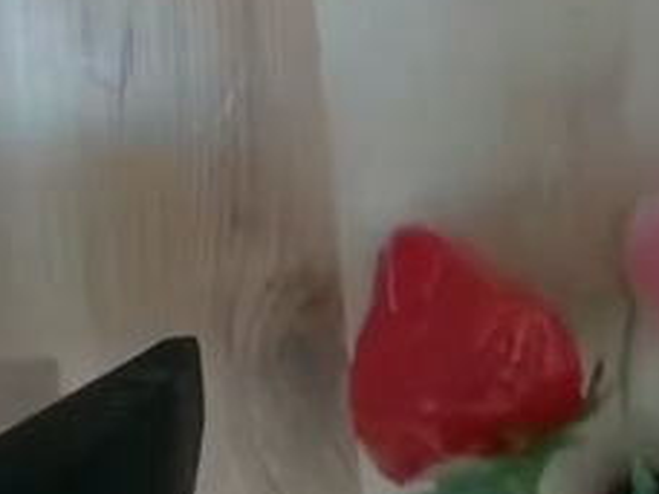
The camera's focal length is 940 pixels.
### distance from camera to the point at [582, 192]?
137 mm

### Say which is nearer to the lens: the point at [536, 102] or the point at [174, 443].
the point at [174, 443]

### The point at [33, 41] is how far from the camera?
132 mm

### Compute the depth of the point at [414, 177] in camera coordinates.
136 mm

### How far would I have to move to get from the point at [582, 192] to the point at [33, 41] in a straight line?
82 mm

